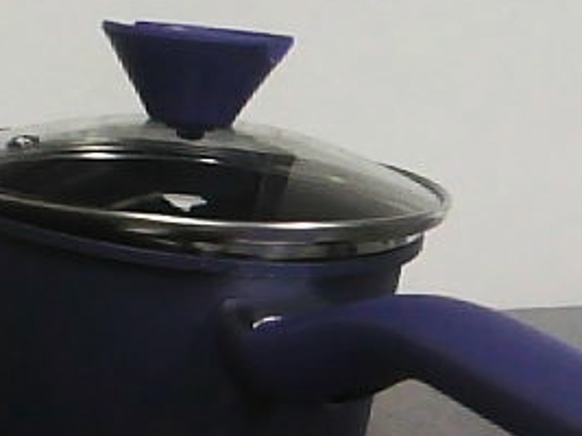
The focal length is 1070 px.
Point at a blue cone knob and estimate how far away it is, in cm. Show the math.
Pixel: (197, 75)
Opposite edges: (188, 134), (199, 26)
Size in pixels = sqrt((199 - 188)^2 + (134 - 26)^2) = 109 px
Actual size: about 3.4 cm
Distance from the camera = focal length * actual size / size in pixels = 1070 * 3.4 / 109 = 33.4 cm
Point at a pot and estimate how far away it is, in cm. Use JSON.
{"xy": [147, 299], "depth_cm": 28.0}
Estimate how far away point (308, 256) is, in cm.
29.1
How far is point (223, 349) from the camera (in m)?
0.285
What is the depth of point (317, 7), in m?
0.652
